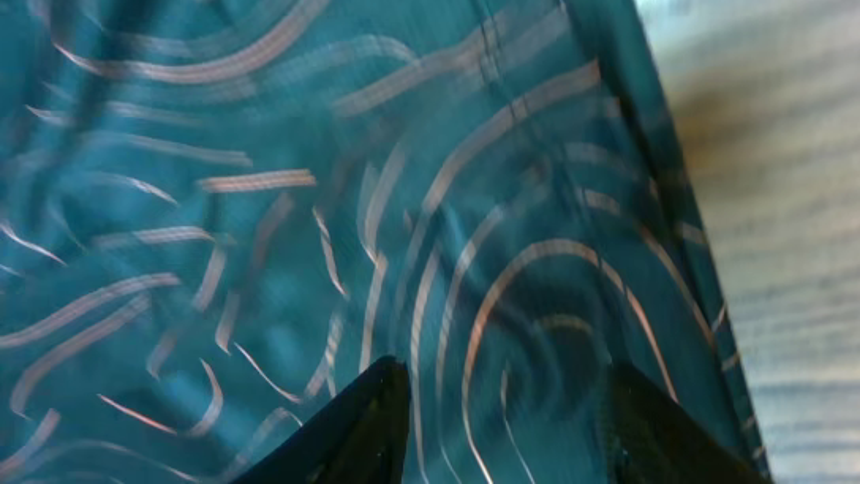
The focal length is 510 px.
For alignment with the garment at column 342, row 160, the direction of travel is left.
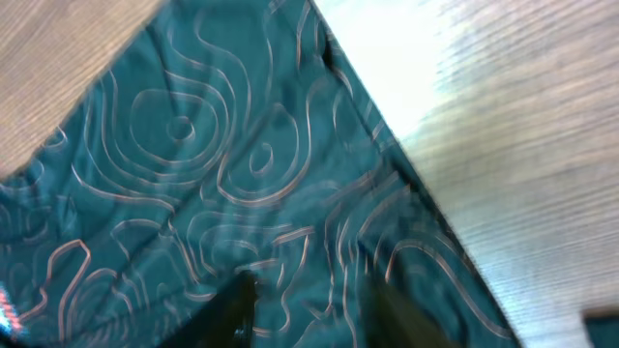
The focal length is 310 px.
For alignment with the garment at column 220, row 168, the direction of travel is left.
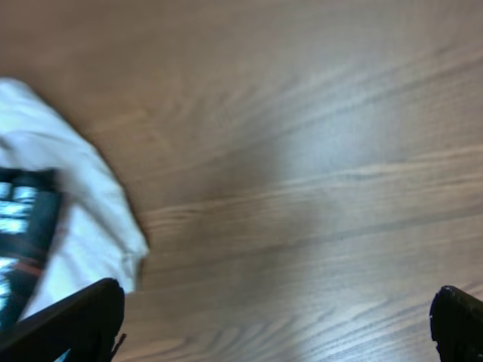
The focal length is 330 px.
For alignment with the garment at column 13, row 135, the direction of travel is left.
